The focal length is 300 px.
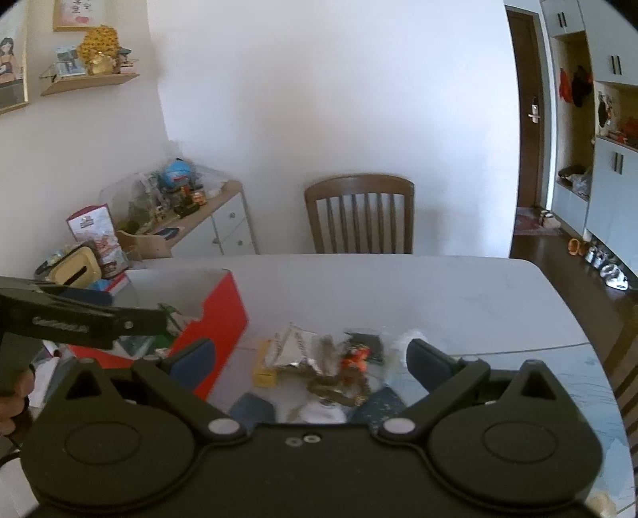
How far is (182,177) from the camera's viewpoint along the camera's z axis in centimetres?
119.3

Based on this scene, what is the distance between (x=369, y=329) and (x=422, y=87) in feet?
3.35

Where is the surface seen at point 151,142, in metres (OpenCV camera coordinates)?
(-0.748, -0.601, 1.133)

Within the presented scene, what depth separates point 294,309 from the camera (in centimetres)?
53.1

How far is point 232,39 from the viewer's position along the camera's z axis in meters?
0.95

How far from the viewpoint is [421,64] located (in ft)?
2.95

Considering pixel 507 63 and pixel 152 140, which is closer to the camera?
pixel 507 63

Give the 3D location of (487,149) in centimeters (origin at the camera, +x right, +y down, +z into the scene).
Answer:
(73.3, -52.0, 102.2)

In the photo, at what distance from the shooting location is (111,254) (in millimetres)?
742

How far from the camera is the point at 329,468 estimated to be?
45 mm

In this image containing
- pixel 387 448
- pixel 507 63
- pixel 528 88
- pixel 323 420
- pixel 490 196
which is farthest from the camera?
pixel 528 88

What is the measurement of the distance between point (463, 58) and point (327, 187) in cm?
81.1

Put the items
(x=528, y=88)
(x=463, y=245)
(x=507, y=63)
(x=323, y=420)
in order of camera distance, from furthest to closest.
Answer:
(x=528, y=88) → (x=463, y=245) → (x=507, y=63) → (x=323, y=420)

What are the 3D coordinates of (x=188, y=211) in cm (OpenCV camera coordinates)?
(-48.9, -23.9, 107.0)

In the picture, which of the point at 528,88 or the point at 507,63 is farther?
the point at 528,88

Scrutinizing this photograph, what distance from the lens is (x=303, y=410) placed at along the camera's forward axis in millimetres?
326

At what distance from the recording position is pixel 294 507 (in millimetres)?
36

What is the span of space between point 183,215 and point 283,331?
845 mm

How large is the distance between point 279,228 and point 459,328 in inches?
43.63

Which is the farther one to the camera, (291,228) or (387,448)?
(291,228)

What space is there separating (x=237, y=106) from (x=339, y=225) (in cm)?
70.7

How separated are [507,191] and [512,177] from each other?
67mm

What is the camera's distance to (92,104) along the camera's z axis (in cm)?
76.0
